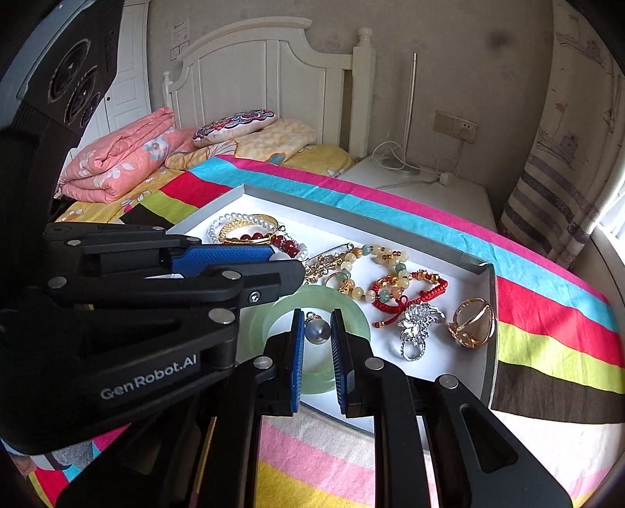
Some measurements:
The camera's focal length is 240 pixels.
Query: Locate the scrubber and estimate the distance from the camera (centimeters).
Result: not in the image
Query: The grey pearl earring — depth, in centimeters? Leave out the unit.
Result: 11.3
